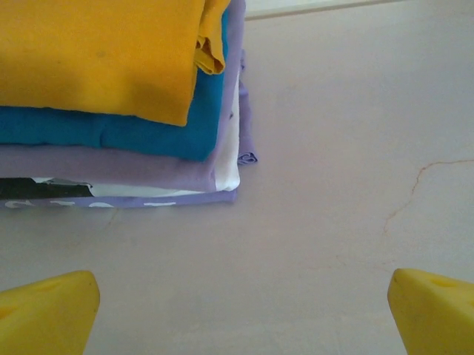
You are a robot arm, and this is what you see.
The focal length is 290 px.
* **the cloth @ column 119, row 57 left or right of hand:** left
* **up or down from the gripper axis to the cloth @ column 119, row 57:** up
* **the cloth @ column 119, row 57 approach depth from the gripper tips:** 5.7 centimeters
